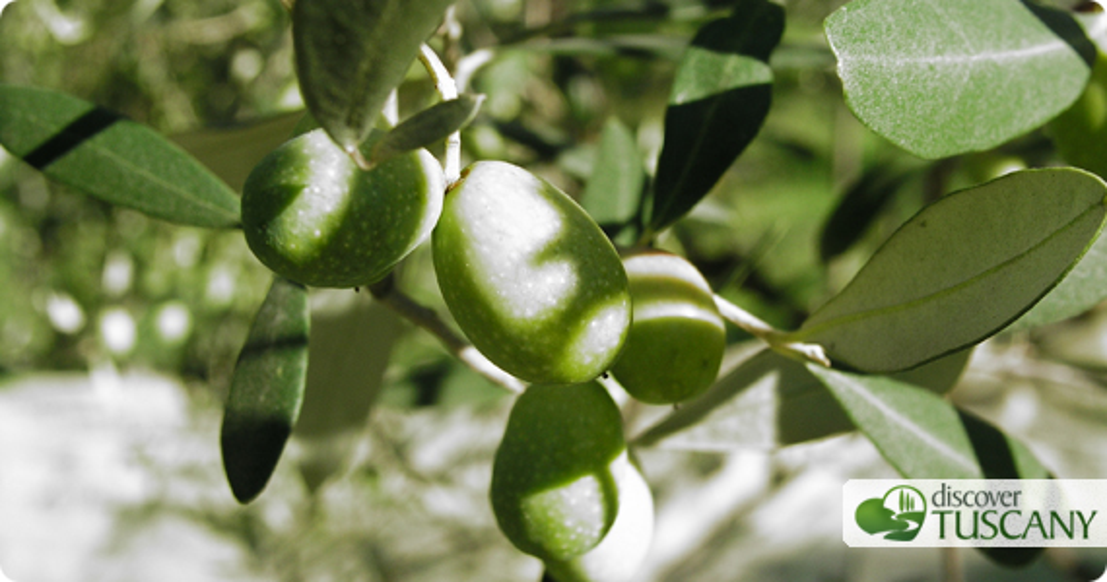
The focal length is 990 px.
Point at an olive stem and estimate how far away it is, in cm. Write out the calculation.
Pixel: (443, 334)
Endpoints: (375, 284), (521, 392)
Size in the image = sqrt((521 - 375)**2 + (392 - 284)**2) = 182 px
Real size ~ 2.1 cm
Depth = focal length * real size / size in the image = 990 * 2.1 / 182 = 11.4 cm
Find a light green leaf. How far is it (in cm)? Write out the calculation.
Pixel: (927, 431)
Endpoints: (808, 369), (1043, 478)
Size in the image = sqrt((1043 - 808)**2 + (478 - 369)**2) = 259 px
Real size ~ 3.0 cm
Depth = focal length * real size / size in the image = 990 * 3.0 / 259 = 11.5 cm
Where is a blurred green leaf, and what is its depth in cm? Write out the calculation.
Pixel: (267, 390)
Endpoints: (239, 501), (292, 282)
Size in the image = sqrt((292 - 239)**2 + (501 - 282)**2) = 225 px
Real size ~ 2.4 cm
Depth = focal length * real size / size in the image = 990 * 2.4 / 225 = 10.6 cm
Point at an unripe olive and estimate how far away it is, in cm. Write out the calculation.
Pixel: (531, 276)
Endpoints: (463, 173), (597, 375)
Size in the image = sqrt((597 - 463)**2 + (375 - 173)**2) = 242 px
Real size ~ 2.1 cm
Depth = focal length * real size / size in the image = 990 * 2.1 / 242 = 8.6 cm
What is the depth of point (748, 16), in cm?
11.8
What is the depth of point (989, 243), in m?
0.089
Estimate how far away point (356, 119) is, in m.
0.075
